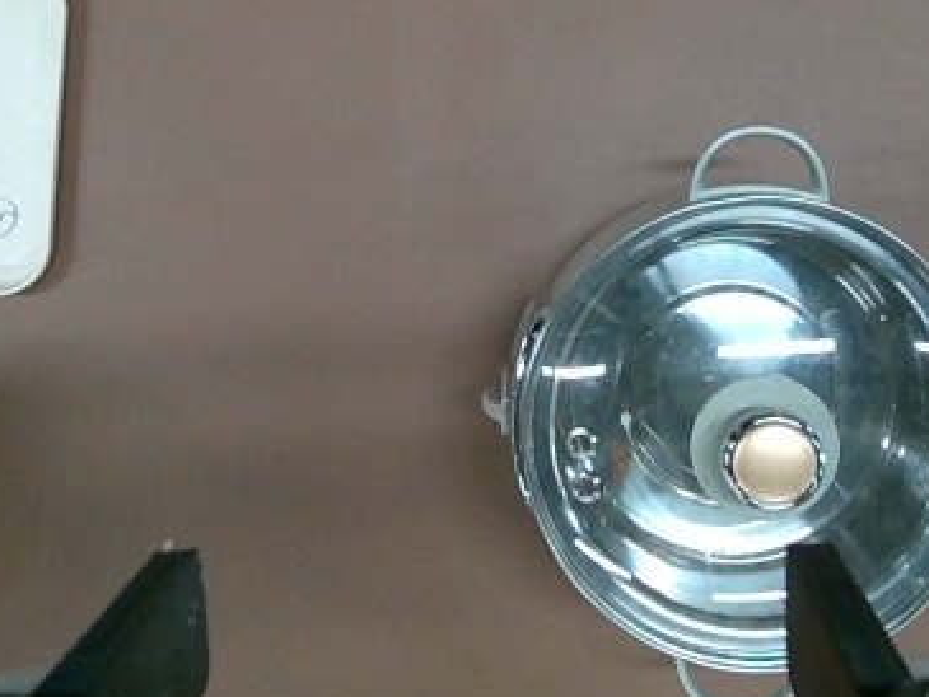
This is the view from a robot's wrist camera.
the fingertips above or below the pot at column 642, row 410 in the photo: Below.
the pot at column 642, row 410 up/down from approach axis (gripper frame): Down: 11.5 centimeters.
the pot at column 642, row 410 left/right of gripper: Right.
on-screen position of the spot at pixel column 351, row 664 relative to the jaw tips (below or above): Below.
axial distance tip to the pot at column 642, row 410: 42.3 centimeters.
